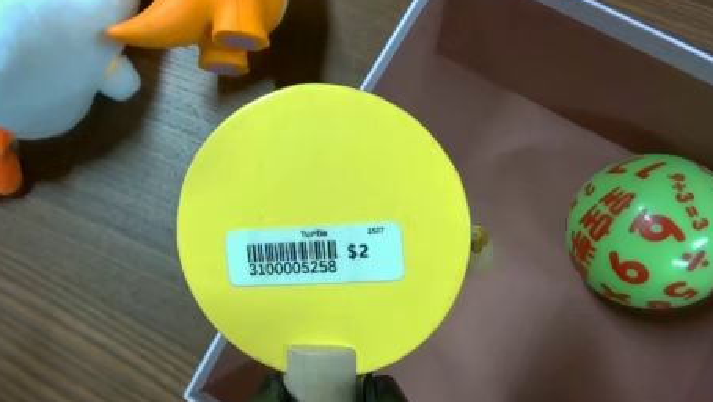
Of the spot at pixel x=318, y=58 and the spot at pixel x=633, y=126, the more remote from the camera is the spot at pixel x=318, y=58.
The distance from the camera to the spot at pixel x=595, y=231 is 0.21 m.
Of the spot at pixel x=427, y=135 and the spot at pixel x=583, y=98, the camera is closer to the spot at pixel x=427, y=135.
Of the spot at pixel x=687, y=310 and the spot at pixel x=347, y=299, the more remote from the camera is the spot at pixel x=687, y=310.
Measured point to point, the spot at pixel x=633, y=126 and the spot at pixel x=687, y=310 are 0.09 m apart.
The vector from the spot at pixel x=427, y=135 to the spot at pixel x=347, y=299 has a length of 0.03 m.
